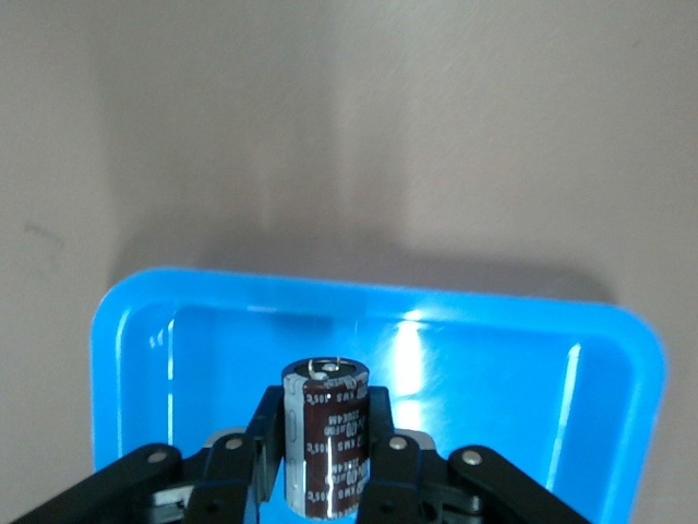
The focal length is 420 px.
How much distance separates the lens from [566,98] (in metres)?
0.200

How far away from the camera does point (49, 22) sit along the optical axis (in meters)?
0.188

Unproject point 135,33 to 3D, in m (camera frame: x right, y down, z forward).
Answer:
(-0.098, -0.106, 0.190)

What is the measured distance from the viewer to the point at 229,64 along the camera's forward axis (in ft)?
0.634

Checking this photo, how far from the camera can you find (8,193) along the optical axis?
0.665ft

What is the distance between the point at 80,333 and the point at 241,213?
0.107 m

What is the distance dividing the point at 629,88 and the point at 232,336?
0.228 meters

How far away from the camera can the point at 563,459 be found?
0.234 meters

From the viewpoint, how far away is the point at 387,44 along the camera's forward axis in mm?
193

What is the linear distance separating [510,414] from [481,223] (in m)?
0.107

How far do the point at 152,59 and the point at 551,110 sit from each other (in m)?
0.188

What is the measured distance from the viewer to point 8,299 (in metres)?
0.213

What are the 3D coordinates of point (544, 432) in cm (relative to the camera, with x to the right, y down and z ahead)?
(10.7, 9.2, 23.3)

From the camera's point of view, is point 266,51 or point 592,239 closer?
point 266,51

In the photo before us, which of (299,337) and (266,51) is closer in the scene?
(266,51)

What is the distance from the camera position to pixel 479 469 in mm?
105
